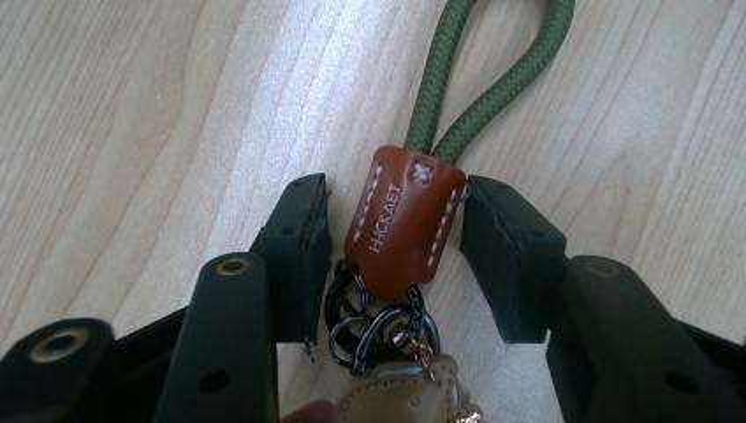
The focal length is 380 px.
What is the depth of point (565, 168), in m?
0.11
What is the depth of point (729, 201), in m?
0.11
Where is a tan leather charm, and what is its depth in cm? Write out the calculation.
Location: (400, 228)
Edge pixels: (377, 296), (424, 156)
Apparent span = sqrt((424 - 377)^2 + (296 - 156)^2) = 148 px
Real span ≈ 3.9 cm
Depth = focal length * real span / apparent span = 380 * 3.9 / 148 = 10.0 cm
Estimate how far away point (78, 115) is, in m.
0.11
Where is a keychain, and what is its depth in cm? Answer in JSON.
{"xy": [384, 341], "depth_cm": 10.5}
